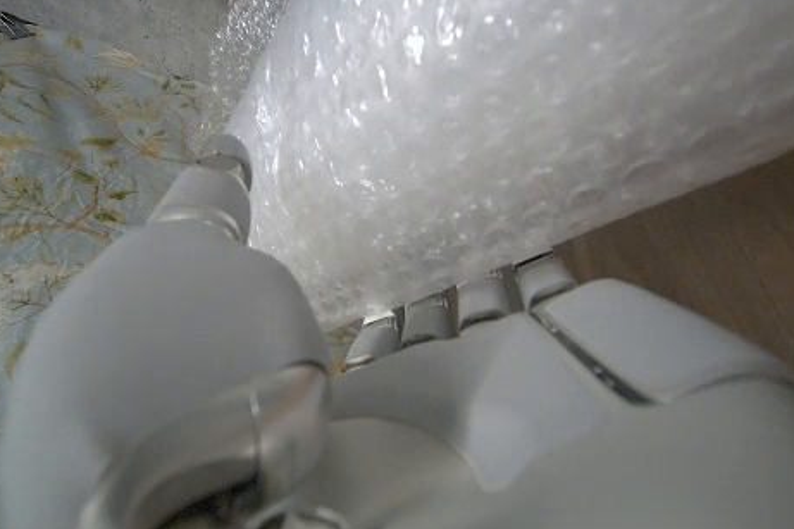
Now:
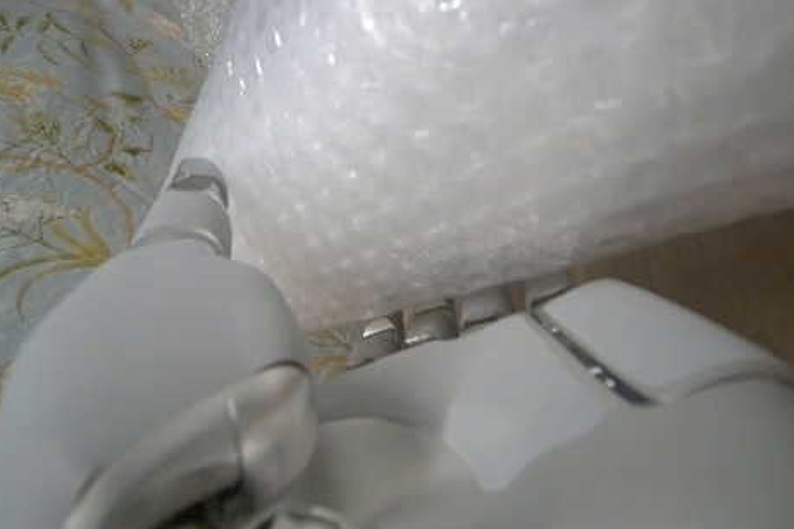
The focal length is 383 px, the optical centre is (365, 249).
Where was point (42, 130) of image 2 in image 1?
[24, 193]
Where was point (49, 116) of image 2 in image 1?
[28, 177]
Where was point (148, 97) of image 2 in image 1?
[121, 137]
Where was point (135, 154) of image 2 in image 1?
[121, 198]
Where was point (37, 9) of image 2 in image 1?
out of view
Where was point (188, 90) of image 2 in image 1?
[157, 121]
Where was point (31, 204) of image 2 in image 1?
[33, 270]
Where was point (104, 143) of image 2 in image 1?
[89, 194]
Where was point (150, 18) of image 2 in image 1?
[102, 51]
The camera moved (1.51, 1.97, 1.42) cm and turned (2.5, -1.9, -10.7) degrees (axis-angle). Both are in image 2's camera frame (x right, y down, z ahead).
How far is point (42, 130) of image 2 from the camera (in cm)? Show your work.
Match in image 1: (24, 193)
Lens distortion: small, but non-square pixels can throw off triangulation
Depth by eye ≈ 49.4 cm
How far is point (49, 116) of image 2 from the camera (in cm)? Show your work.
Match in image 1: (28, 177)
Lens distortion: small, but non-square pixels can throw off triangulation
Depth by eye ≈ 51.4 cm
